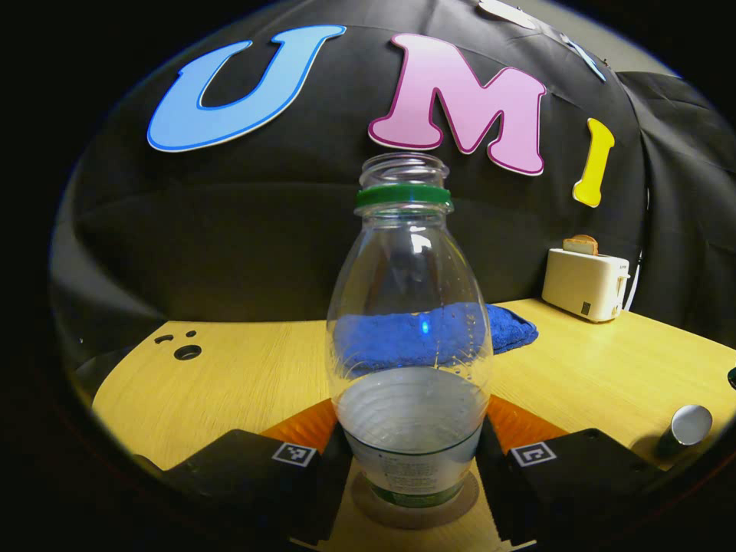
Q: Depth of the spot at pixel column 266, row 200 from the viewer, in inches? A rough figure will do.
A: 14 in.
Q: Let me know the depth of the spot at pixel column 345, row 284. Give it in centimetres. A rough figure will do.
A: 8 cm.
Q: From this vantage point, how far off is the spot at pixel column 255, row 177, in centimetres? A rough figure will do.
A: 34 cm.
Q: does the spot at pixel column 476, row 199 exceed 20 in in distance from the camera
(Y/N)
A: N.
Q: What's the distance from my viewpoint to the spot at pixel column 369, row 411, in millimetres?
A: 75 mm.
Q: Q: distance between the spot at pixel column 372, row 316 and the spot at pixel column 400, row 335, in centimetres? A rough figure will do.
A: 1 cm.
